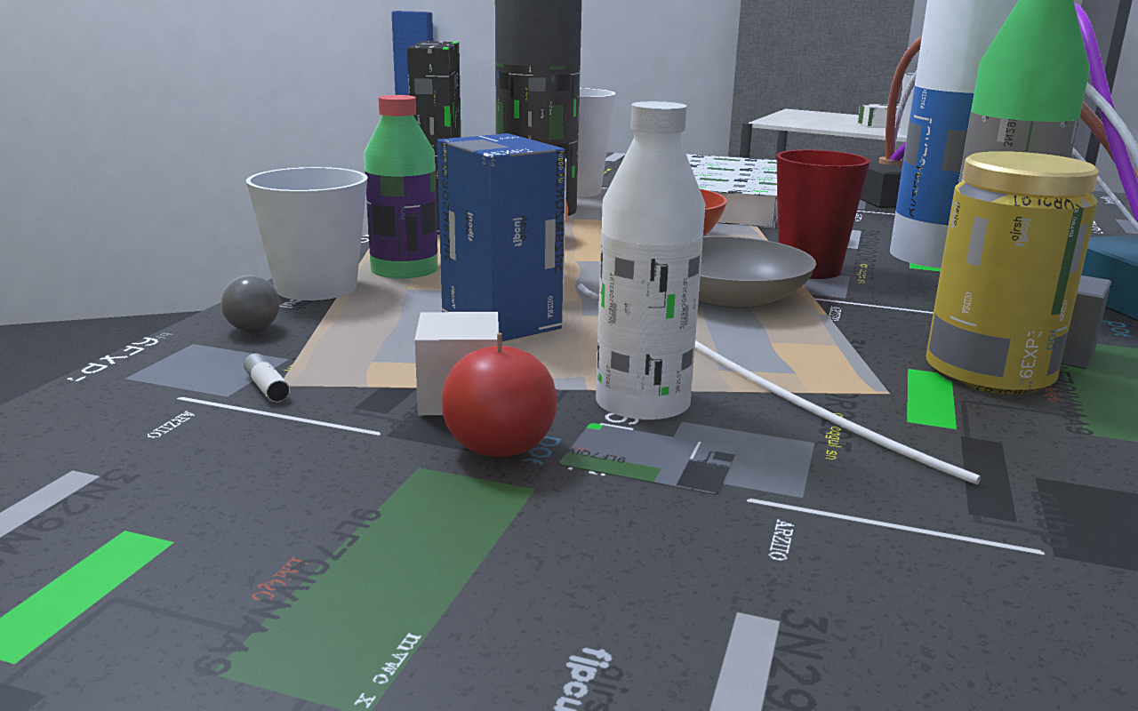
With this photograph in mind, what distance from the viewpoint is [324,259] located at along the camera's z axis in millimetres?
740

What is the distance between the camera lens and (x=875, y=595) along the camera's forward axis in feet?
1.349

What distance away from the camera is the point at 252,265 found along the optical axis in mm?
3282

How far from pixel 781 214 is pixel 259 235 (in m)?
2.728

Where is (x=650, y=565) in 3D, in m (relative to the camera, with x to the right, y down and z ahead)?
(0.036, 0.093, 0.428)

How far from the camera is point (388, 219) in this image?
79.3 cm

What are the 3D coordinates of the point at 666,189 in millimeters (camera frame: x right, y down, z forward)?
(53, -90, 522)

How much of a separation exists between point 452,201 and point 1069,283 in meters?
0.403

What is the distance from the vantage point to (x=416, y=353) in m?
0.550

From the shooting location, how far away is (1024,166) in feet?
1.890

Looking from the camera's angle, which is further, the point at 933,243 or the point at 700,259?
the point at 933,243

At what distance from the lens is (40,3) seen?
9.283 ft

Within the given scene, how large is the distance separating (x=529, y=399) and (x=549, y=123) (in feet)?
1.806

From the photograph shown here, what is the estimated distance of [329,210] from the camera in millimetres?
723

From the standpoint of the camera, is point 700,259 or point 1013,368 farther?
point 1013,368

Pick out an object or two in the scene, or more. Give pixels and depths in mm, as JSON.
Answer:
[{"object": "cup", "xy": [310, 228], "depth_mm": 724}]

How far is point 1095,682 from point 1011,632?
0.035 m

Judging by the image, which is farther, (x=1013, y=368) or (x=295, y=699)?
(x=1013, y=368)
